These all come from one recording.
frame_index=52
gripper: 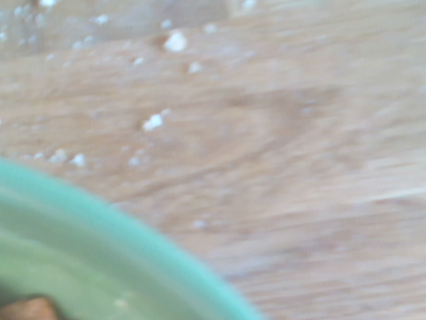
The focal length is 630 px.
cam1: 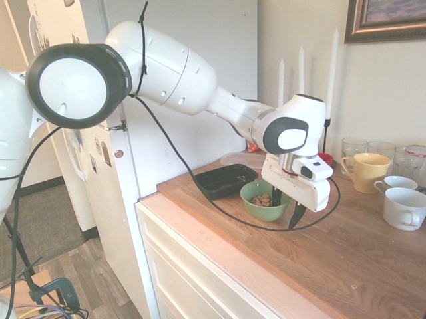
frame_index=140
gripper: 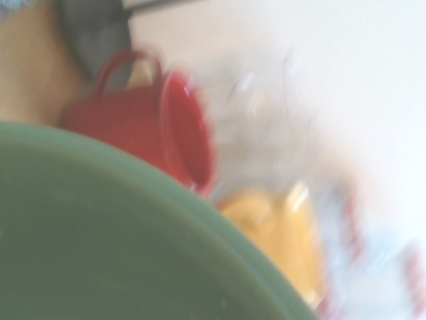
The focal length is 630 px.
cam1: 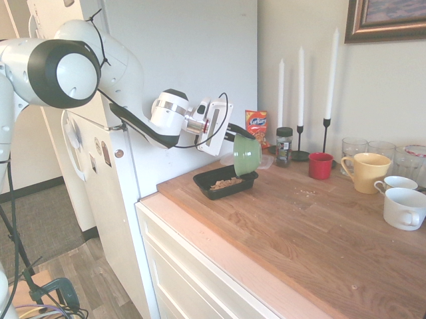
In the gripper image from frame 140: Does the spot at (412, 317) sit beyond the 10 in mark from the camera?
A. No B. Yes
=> B
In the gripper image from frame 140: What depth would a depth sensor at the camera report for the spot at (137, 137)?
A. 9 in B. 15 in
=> B
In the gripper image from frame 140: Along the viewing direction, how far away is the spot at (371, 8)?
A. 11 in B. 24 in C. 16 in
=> B
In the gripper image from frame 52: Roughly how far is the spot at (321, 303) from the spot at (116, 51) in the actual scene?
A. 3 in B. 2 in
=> A
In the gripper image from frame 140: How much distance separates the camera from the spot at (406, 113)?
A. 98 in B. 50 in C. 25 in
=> C
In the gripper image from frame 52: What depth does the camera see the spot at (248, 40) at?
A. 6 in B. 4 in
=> A
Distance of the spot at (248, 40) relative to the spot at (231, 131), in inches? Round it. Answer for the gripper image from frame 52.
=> 1 in.
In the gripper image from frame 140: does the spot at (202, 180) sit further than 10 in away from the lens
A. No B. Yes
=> B
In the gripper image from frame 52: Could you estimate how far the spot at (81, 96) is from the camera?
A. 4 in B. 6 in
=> B
